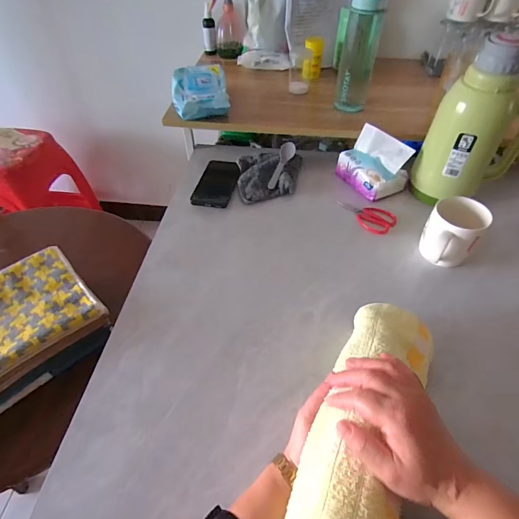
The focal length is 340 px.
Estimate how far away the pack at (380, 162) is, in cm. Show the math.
Opposite edges: (341, 152), (402, 190)
Actual span across the line of sight ≈ 14.7 cm
Span in pixels = sqrt((402 - 341)^2 + (190 - 152)^2) = 72 px
Distance from the camera = focal length * actual span / span in pixels = 340 * 14.7 / 72 = 69.4 cm
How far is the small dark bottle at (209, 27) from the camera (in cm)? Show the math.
Opposite edges: (207, 2), (211, 55)
Actual span across the line of sight ≈ 15.1 cm
Span in pixels = sqrt((211 - 207)^2 + (55 - 2)^2) = 53 px
Distance from the camera = focal length * actual span / span in pixels = 340 * 15.1 / 53 = 96.9 cm
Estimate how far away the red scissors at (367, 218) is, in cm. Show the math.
Opposite edges: (340, 205), (394, 215)
Actual span across the line of sight ≈ 10.7 cm
Span in pixels = sqrt((394 - 340)^2 + (215 - 205)^2) = 55 px
Distance from the camera = focal length * actual span / span in pixels = 340 * 10.7 / 55 = 66.1 cm
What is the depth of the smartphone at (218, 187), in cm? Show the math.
Opposite edges: (226, 161), (207, 207)
Actual span across the line of sight ≈ 10.6 cm
Span in pixels = sqrt((226 - 207)^2 + (207 - 161)^2) = 50 px
Distance from the camera = focal length * actual span / span in pixels = 340 * 10.6 / 50 = 72.1 cm
